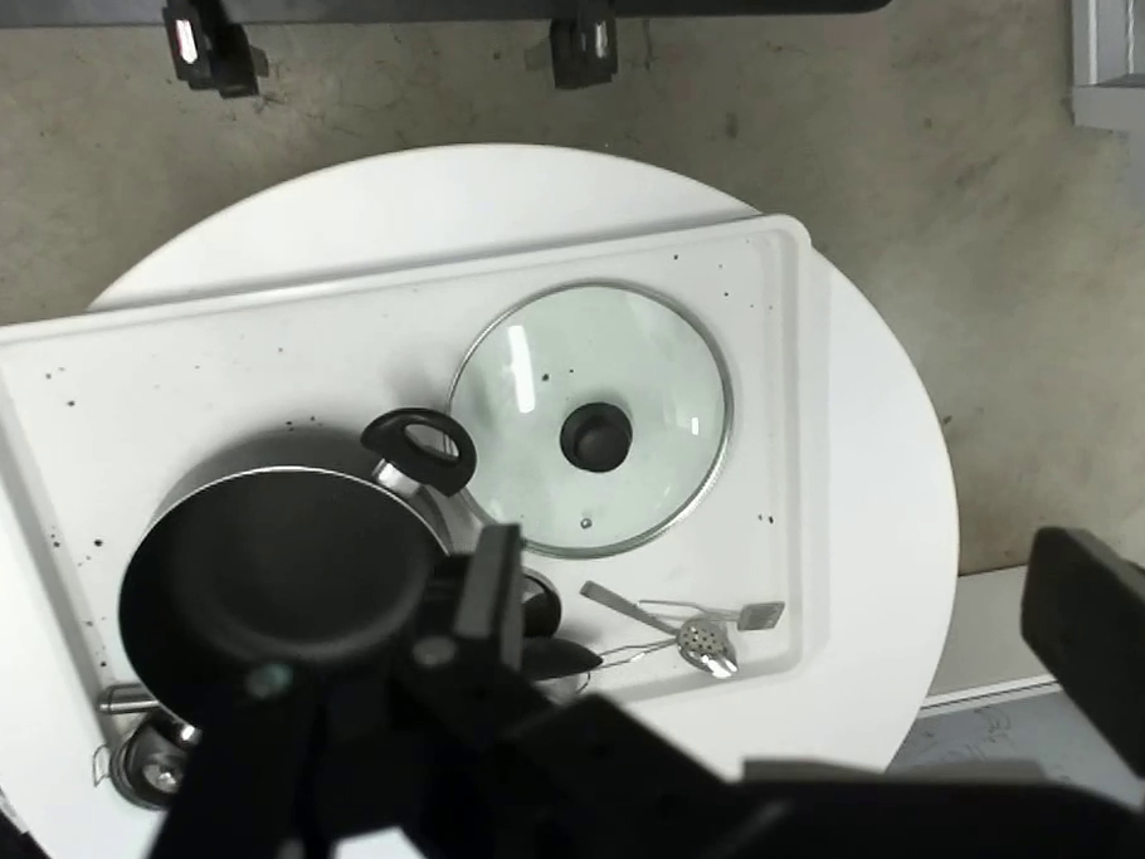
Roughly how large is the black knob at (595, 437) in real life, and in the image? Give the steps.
Real size ≈ 5.9 cm
Opposite edges: (560, 437), (631, 437)
Size in pixels = 631 − 560 = 71 px
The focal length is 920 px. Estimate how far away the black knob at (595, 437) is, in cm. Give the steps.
Depth = focal length × real size ÷ size in pixels = 920 × 5.9 ÷ 71 = 76.5 cm
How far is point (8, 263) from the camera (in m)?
1.360
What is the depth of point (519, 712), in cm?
10.3
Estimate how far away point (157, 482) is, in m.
0.747
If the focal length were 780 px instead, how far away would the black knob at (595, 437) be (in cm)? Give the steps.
Depth = focal length × real size ÷ size in pixels = 780 × 5.9 ÷ 71 = 64.8 cm
